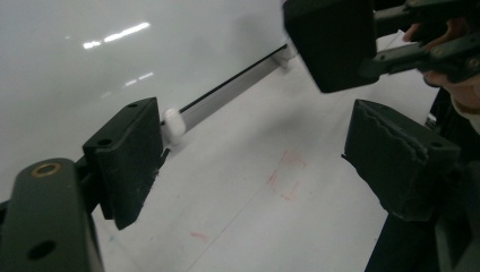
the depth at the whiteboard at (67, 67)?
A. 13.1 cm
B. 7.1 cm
A

